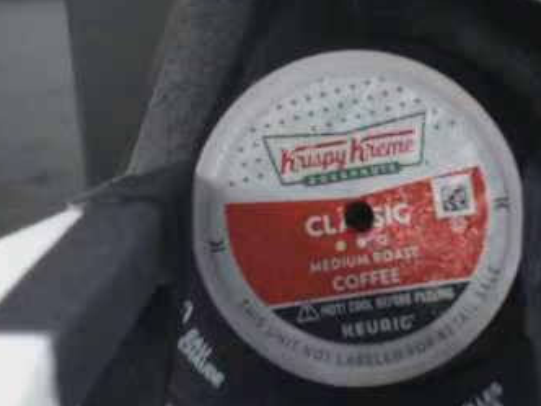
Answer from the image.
As far as I can tell, the spot at <118, 26> is 28.1 cm from the camera.
When the spot at <12, 90> and the capsule at <359, 216> are compared by distance to the camera, the closer is the capsule at <359, 216>.
The vector from the spot at <118, 26> to the capsule at <359, 216> has a length of 17.7 cm.
The 3D distance between the spot at <12, 90> and the spot at <382, 116> comes to 41.5 cm.
